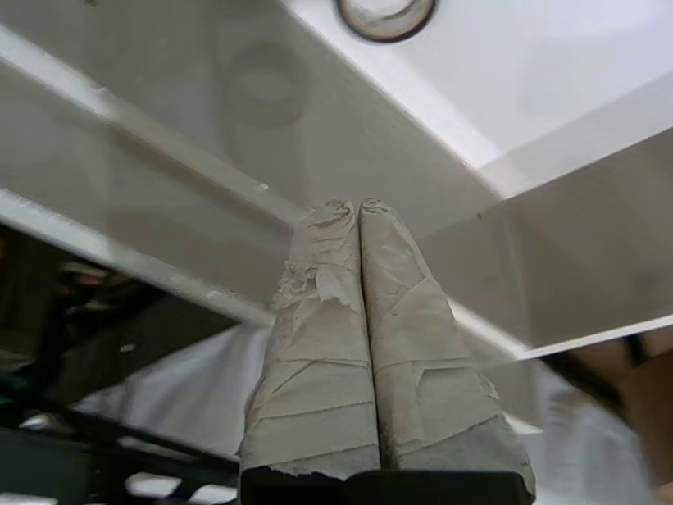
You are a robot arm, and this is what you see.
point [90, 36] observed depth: 9 in
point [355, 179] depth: 13 in
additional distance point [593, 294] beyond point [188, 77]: 6 in
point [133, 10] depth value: 9 in
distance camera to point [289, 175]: 11 in
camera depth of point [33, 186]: 7 in
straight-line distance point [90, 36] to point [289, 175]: 5 in
